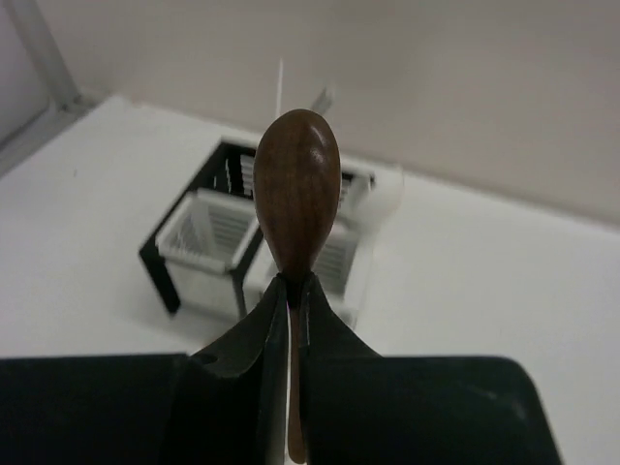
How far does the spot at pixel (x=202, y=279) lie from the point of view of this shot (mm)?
372 mm from the camera.

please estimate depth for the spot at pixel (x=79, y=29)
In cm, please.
Roughly 66.5 cm from the viewpoint.

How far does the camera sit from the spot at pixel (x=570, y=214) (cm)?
The camera is 61.0 cm from the spot at pixel (x=570, y=214).

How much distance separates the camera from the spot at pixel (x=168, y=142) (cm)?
Estimated at 67.2 cm.

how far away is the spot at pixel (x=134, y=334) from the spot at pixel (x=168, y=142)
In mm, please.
Close to 363 mm.

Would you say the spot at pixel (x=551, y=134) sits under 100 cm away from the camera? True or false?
true

